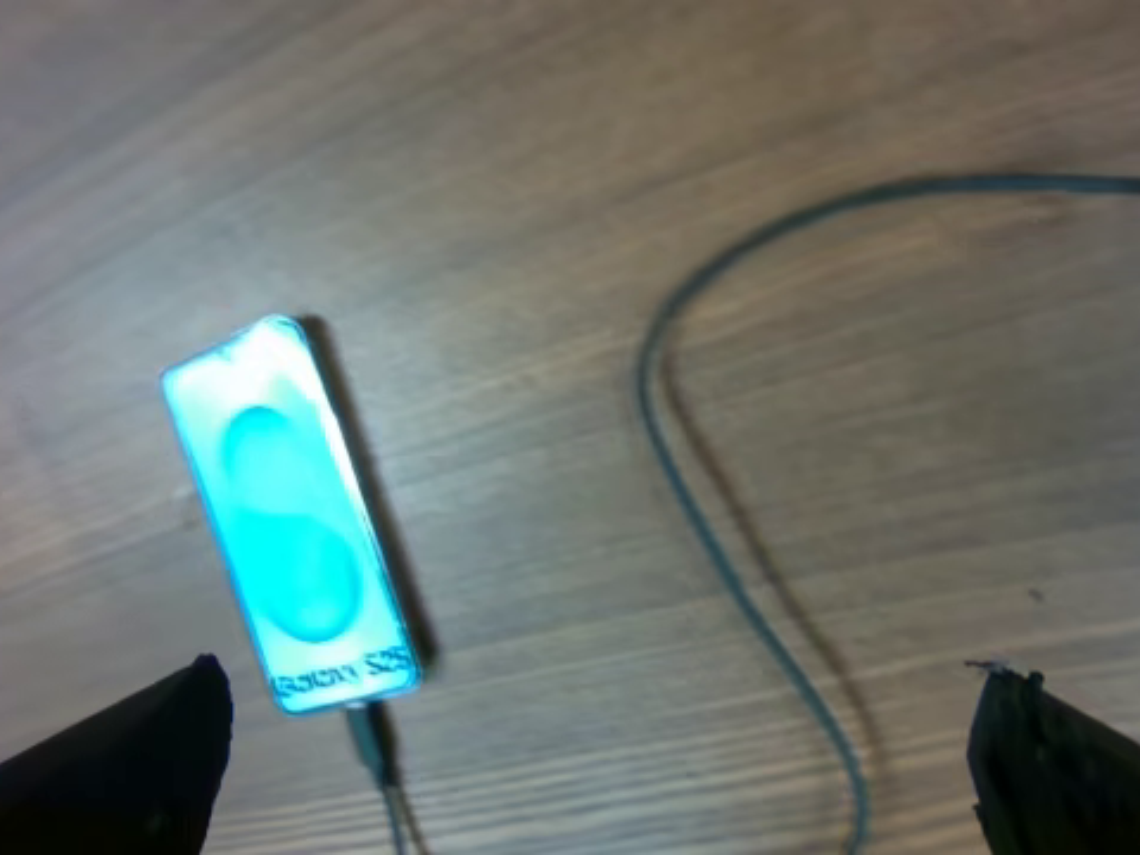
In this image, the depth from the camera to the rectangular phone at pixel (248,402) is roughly 0.29 m.
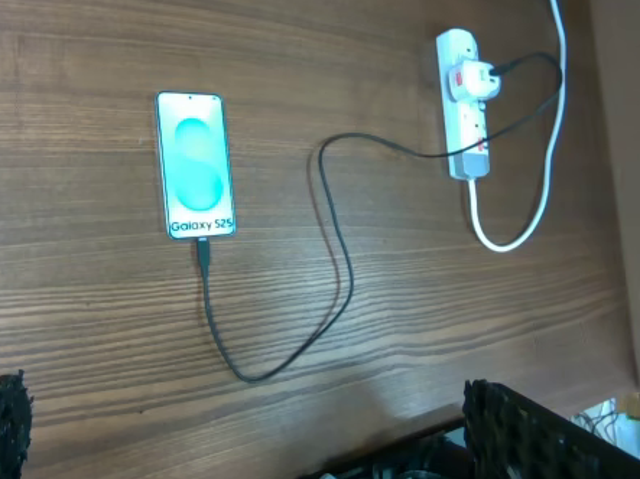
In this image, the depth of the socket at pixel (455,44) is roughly 0.64 m.
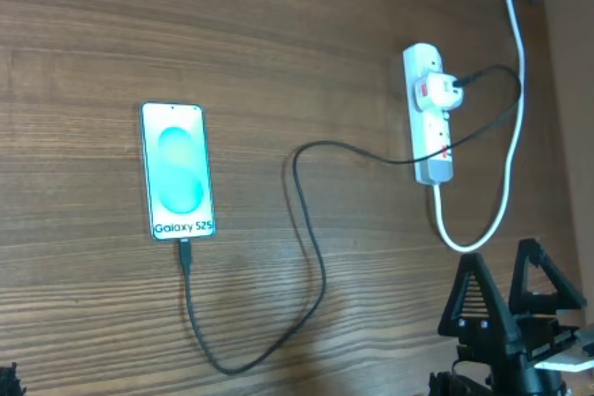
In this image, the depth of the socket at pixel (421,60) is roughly 0.64 m.
